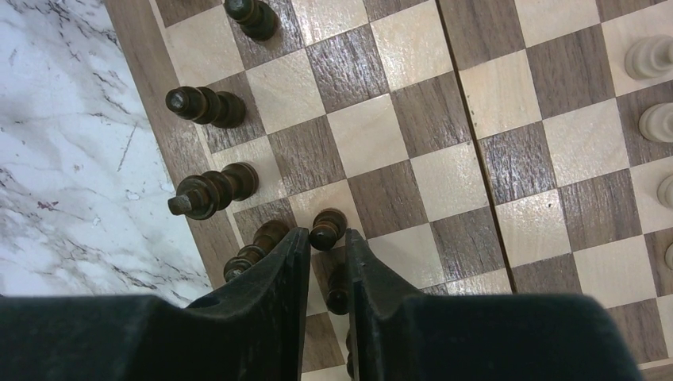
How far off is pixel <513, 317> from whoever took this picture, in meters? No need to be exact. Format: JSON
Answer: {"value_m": 0.03}
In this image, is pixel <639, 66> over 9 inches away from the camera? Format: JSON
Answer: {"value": false}
